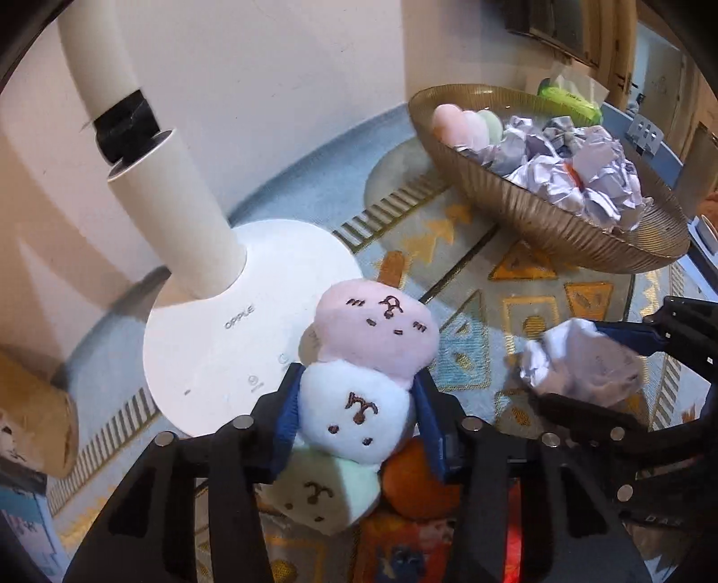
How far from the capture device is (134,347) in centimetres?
16.7

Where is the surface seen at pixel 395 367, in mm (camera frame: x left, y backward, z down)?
(-15, -104, 26)

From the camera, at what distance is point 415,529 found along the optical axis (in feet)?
0.301

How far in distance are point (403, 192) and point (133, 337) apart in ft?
0.860

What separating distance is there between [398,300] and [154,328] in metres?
0.164

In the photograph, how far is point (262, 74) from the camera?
168 millimetres

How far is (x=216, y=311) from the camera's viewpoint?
156 mm

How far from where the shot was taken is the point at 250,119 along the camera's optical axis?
0.193m

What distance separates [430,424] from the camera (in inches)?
3.20

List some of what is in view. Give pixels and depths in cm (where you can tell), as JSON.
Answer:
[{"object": "three-ball plush toy", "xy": [382, 328], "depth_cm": 10.6}, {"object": "ribbed golden bowl", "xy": [561, 224]}, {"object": "red packet", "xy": [404, 538]}, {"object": "pen holder", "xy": [32, 417]}, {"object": "paper ball", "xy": [584, 363]}]

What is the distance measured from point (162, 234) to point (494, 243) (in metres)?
0.226

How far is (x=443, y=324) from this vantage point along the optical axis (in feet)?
0.513

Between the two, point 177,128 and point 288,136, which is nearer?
point 177,128

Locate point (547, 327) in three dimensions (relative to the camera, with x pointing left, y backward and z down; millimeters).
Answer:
(-123, -145, 17)

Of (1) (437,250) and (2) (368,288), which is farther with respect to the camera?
(1) (437,250)

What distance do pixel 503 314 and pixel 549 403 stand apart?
0.211 feet

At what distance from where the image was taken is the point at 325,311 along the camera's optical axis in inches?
4.46

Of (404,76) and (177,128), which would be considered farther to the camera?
(404,76)
